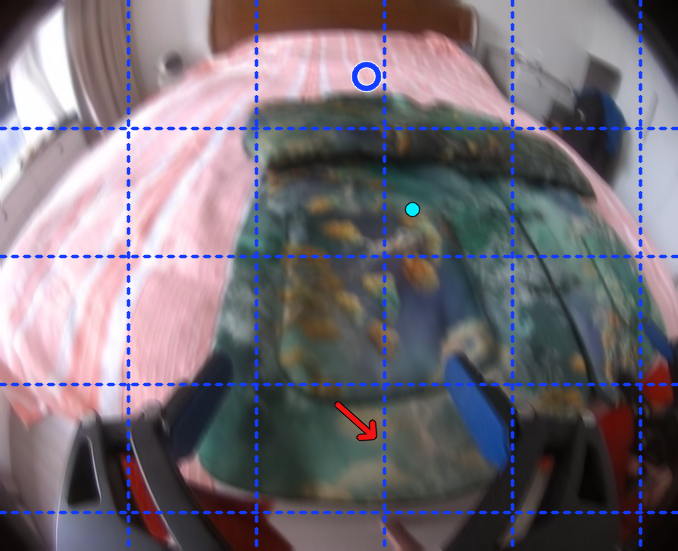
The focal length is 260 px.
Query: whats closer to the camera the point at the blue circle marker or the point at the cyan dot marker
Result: point at the cyan dot marker
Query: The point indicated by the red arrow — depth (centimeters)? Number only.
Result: 11.5
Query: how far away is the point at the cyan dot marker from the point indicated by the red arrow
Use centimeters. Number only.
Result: 17.1
